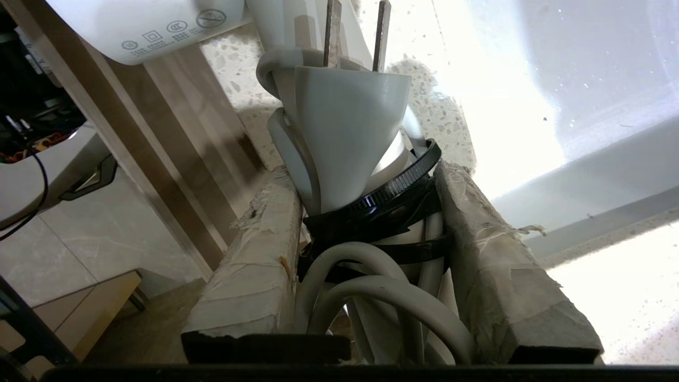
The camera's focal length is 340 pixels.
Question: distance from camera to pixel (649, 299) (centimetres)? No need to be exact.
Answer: 28 centimetres.

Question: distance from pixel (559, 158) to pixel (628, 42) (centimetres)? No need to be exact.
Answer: 13 centimetres.

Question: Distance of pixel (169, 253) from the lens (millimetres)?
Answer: 1250 millimetres.

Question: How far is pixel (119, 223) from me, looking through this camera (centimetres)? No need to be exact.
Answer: 118 centimetres.

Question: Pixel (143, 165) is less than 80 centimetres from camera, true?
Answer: Yep.

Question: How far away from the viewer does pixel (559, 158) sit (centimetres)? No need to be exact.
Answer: 37 centimetres.

